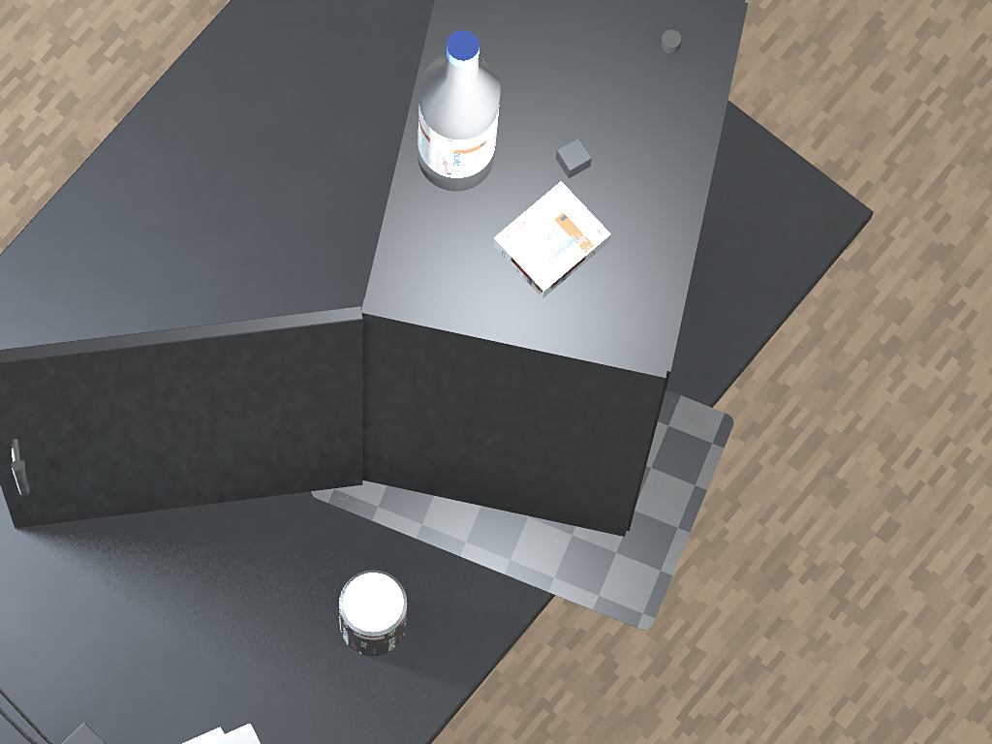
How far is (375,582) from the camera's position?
4419 mm

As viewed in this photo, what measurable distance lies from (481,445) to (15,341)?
61.1 centimetres

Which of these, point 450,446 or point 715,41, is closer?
point 715,41

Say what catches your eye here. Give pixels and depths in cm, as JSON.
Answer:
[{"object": "cube", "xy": [573, 158], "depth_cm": 397.7}, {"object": "box", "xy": [551, 239], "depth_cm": 395.2}]

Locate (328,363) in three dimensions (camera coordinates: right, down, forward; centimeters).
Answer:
(-16.8, -0.8, 408.0)

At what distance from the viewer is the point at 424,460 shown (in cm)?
442.5

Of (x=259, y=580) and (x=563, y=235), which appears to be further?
(x=259, y=580)

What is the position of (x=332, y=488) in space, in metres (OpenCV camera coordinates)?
(-0.184, 0.131, 4.556)

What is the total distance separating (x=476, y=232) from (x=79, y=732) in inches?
30.38

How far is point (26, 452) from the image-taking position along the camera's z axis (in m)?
4.24

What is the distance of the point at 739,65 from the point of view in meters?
5.70

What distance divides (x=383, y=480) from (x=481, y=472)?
16.8 cm

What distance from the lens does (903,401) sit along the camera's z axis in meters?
5.57

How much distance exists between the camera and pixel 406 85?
4.70 meters

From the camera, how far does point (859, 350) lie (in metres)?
5.59

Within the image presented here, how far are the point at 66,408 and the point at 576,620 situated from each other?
1.50m

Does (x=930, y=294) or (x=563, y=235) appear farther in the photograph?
(x=930, y=294)

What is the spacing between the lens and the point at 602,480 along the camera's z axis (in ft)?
14.27
